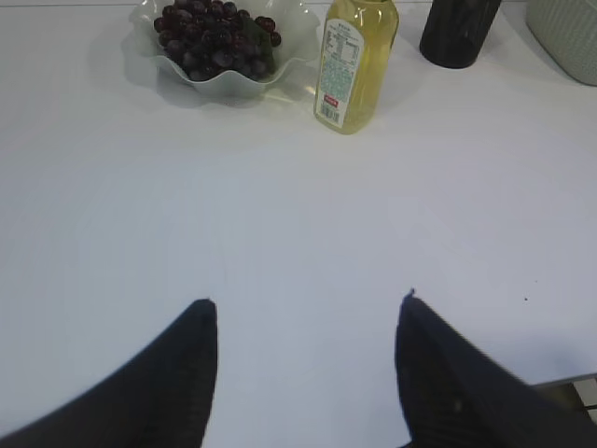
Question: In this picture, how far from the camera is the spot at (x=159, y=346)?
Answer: It's 0.092 m away.

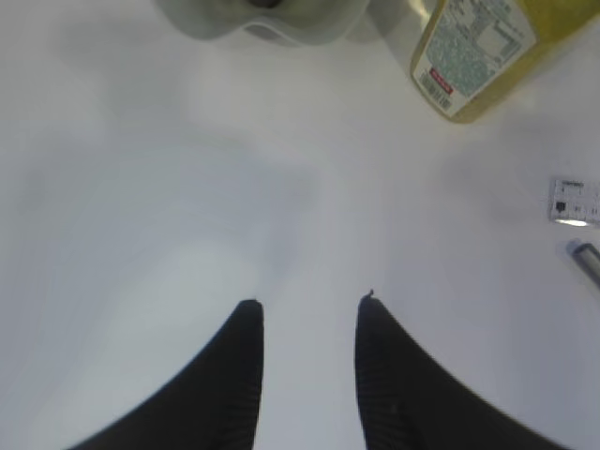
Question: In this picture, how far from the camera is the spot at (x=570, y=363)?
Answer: It's 0.284 m away.

